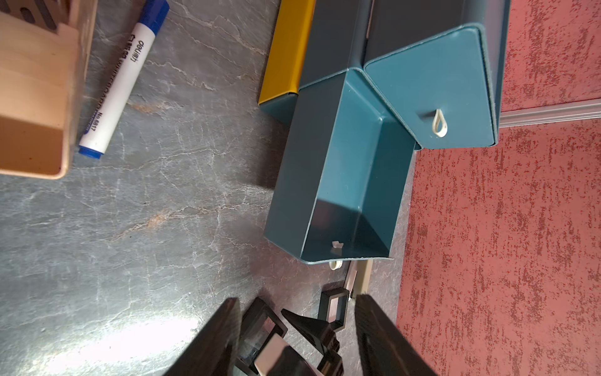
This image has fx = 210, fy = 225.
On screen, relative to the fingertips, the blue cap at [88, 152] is higher.
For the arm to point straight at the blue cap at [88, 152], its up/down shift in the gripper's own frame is 1.4 inches up.
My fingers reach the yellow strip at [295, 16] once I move 0.1 inches left, 5.7 inches up and 9.7 inches forward.
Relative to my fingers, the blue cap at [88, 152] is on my left.
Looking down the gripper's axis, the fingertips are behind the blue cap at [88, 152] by 3.7 inches.
